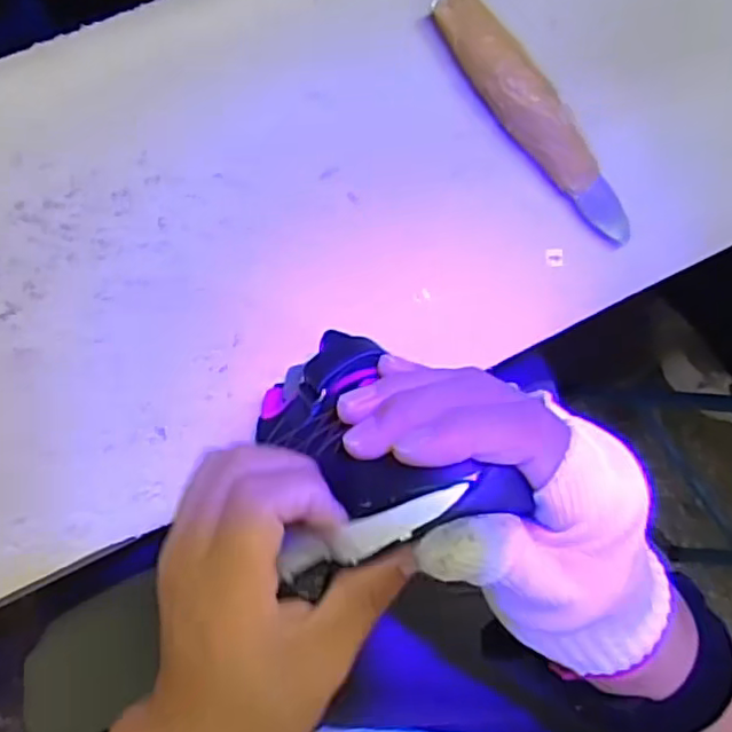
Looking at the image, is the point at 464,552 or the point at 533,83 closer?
the point at 464,552

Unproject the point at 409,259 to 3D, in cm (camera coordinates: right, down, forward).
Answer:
(2.2, -6.0, 40.2)

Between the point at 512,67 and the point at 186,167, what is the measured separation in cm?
18.2

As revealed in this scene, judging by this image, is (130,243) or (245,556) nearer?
(245,556)

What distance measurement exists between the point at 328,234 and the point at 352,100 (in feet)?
0.254

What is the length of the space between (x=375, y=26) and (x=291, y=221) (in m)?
0.122

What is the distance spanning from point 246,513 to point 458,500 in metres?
0.074

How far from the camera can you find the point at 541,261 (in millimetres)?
415

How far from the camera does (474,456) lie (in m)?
0.247

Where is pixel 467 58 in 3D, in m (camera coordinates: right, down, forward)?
(0.054, -0.168, 0.397)

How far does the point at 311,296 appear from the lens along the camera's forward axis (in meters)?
0.384

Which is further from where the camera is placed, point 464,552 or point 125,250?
point 125,250

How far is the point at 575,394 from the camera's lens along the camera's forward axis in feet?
4.122

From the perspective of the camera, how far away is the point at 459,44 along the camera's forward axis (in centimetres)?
39.8

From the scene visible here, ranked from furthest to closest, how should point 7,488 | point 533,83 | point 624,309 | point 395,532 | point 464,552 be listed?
point 624,309 → point 533,83 → point 7,488 → point 395,532 → point 464,552

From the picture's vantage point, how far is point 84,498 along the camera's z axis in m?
0.348

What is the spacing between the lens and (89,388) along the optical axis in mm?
352

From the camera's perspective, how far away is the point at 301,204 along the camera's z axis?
0.387 meters

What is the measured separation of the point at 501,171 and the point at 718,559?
109.0cm

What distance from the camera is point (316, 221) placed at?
38.9 cm

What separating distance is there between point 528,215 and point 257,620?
271 mm

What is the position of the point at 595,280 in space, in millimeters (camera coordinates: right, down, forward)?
(127, -49, 422)

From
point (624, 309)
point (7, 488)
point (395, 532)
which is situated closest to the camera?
point (395, 532)
